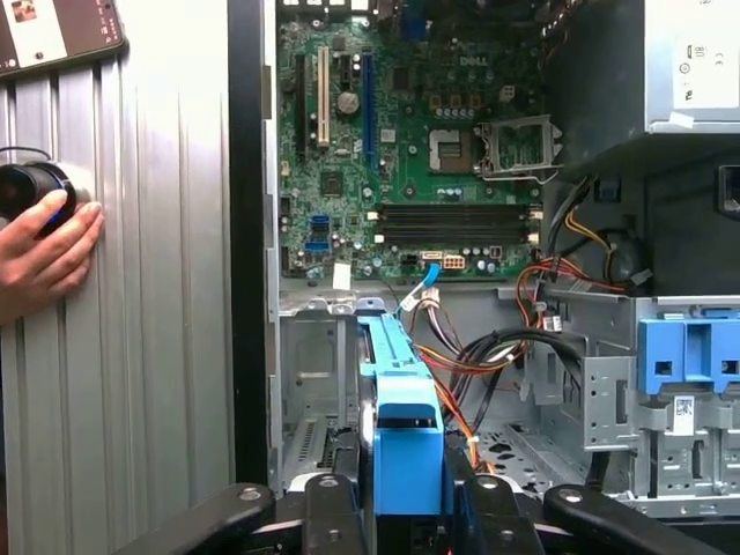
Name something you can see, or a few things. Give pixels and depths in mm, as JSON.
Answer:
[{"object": "blue rail", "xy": [399, 399], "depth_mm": 141}]

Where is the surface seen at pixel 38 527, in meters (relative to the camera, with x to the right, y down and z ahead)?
(-0.312, 0.230, 0.427)

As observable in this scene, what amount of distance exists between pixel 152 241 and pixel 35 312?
12.8cm

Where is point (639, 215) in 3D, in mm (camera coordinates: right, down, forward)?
(263, -66, 442)

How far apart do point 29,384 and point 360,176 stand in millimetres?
367

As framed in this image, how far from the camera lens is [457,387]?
382 mm

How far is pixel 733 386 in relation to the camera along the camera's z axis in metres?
0.288

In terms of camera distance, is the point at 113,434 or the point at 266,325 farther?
the point at 113,434

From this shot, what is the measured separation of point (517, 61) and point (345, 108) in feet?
0.547

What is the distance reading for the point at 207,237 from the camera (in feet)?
1.420

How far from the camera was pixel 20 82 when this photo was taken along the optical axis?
425 millimetres

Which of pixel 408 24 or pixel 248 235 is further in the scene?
pixel 408 24

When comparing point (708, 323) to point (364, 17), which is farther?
point (364, 17)

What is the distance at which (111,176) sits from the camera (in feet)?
1.409

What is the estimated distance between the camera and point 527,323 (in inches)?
16.29

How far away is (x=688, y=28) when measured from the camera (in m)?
0.286

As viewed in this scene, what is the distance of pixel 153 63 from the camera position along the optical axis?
428 mm

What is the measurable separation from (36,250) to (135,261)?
0.255 feet
